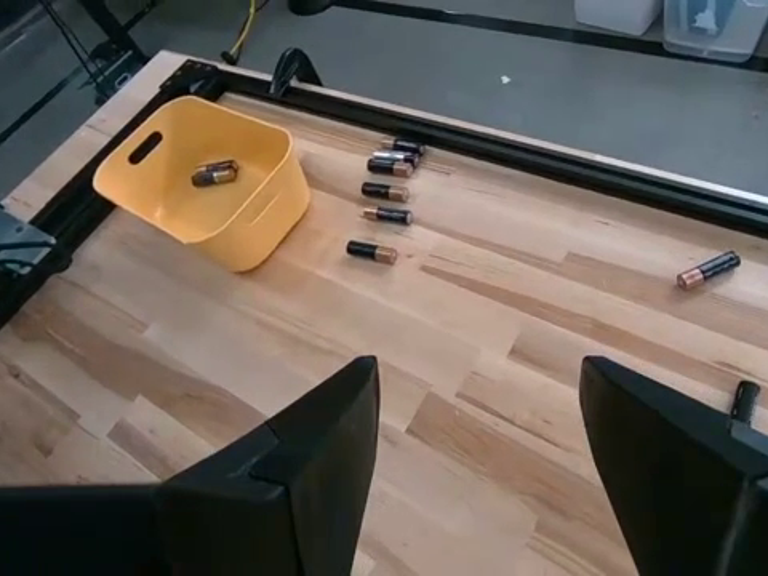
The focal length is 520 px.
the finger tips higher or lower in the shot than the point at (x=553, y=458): Higher
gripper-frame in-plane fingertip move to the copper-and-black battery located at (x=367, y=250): 80 mm to the left, 85 mm down
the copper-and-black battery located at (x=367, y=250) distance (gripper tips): 403 mm
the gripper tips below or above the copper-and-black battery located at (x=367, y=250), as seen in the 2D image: Below
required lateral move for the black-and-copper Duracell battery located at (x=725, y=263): Right
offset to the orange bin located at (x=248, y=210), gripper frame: 184 mm to the left, 43 mm down, 371 mm forward
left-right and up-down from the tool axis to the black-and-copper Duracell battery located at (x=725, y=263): 218 mm to the right, 70 mm down
